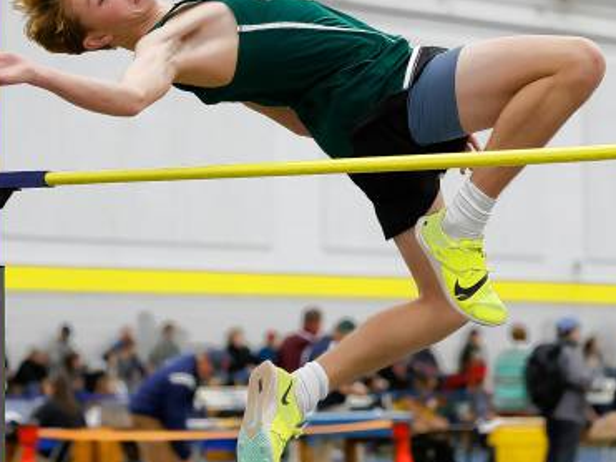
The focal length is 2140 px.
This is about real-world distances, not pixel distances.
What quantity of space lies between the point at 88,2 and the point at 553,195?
26.6 meters

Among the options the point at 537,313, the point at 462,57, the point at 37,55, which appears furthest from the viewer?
the point at 537,313

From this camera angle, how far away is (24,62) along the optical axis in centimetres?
548

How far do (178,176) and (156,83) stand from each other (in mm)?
363

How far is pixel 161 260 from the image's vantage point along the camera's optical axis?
27.7m

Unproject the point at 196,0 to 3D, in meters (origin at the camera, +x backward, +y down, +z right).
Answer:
(-5.96, -0.64, -0.31)

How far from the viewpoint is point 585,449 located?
95.1 ft

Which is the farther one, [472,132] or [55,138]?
[55,138]

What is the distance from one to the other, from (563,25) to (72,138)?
8483mm

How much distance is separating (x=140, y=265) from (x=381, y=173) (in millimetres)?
21437

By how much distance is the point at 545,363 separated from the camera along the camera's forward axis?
1850 centimetres

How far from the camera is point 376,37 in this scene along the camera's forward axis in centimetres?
605

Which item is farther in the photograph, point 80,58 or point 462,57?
point 80,58

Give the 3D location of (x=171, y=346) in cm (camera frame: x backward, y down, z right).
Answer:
(-2670, 144, -169)

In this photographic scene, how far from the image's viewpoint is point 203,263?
92.4 feet

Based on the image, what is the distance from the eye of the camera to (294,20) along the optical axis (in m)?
5.96

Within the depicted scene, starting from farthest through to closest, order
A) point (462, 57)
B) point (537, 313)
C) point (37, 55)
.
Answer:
point (537, 313), point (37, 55), point (462, 57)

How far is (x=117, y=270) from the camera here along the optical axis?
27157mm

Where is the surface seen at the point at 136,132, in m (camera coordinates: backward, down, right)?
(-27.50, -1.26, -2.19)

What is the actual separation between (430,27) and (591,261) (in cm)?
483

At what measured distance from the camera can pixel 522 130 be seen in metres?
5.73

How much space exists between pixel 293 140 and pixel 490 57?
23.3 meters

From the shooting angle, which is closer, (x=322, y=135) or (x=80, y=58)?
(x=322, y=135)
